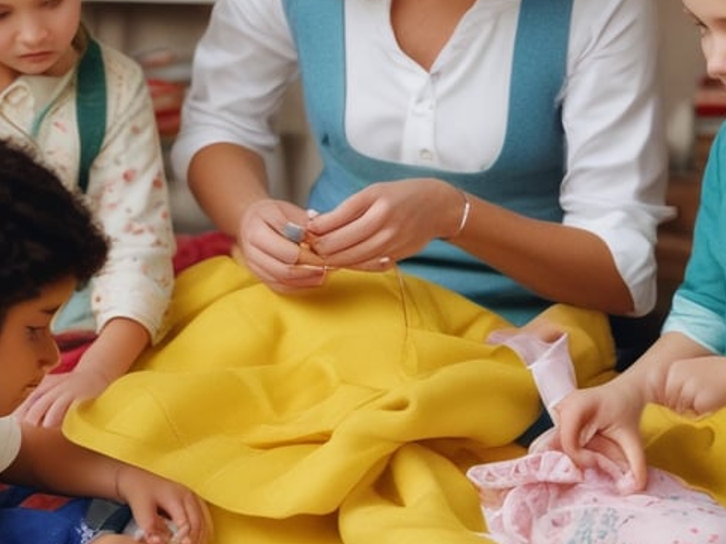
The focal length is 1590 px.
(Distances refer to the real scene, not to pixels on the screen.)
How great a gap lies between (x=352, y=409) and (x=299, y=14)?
0.54 m

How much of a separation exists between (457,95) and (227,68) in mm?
328

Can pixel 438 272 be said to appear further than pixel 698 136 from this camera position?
No

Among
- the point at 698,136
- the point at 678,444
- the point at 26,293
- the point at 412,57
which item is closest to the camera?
the point at 26,293

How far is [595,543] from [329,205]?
2.16 feet

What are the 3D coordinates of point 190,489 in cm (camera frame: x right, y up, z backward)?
(-15, -19, -139)

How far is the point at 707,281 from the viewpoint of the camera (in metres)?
1.57

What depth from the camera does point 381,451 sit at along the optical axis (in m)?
1.37

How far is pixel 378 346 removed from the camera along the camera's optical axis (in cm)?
152

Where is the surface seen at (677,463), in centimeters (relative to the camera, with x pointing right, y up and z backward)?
(29, -17, -145)

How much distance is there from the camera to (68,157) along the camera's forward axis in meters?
1.70

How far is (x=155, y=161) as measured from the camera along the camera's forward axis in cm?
175

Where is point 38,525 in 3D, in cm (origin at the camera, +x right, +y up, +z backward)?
(-27, -21, -134)

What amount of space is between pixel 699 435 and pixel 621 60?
0.44 metres

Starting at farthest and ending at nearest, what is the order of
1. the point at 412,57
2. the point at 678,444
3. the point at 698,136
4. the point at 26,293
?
the point at 698,136
the point at 412,57
the point at 678,444
the point at 26,293

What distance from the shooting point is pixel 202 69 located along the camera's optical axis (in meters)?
1.91

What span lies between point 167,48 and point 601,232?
1.06 metres

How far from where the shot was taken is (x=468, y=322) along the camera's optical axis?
165cm

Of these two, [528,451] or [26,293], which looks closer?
[26,293]

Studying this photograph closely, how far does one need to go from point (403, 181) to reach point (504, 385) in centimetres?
23

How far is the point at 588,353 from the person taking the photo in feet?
5.27

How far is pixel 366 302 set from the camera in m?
1.58

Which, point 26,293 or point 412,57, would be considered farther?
point 412,57
